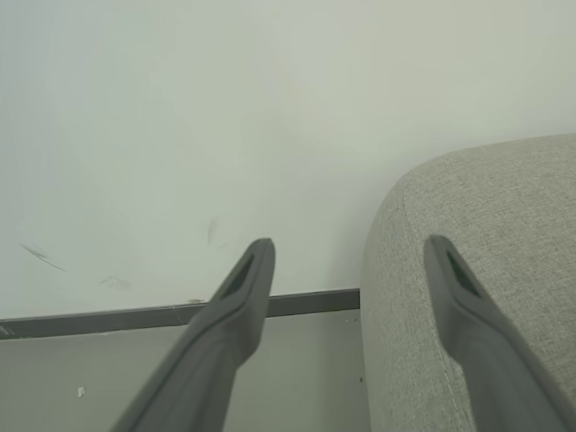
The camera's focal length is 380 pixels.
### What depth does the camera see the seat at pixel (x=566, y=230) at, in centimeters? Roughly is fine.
Roughly 19cm.

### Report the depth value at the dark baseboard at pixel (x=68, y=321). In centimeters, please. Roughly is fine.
Close to 64cm.

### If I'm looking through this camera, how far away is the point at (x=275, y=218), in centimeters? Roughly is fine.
Maybe 49cm.

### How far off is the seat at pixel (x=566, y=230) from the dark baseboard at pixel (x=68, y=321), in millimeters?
They're about 696mm apart.

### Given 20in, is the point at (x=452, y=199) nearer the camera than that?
yep

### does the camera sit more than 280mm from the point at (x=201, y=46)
yep

